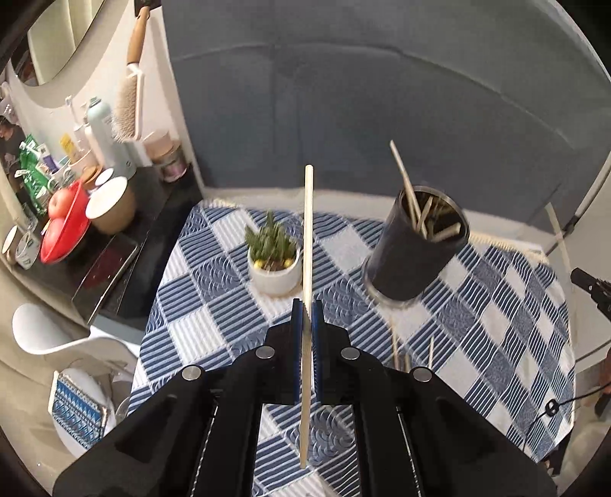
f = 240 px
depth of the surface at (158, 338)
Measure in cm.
Roughly 30.5 cm

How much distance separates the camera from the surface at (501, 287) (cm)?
Roughly 37.2 cm

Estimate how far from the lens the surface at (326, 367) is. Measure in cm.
Roughly 7.4 cm

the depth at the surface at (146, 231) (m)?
Roughly 0.344 m

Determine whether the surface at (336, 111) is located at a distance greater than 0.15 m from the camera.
Yes

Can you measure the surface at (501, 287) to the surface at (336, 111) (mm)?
Roughly 488 mm

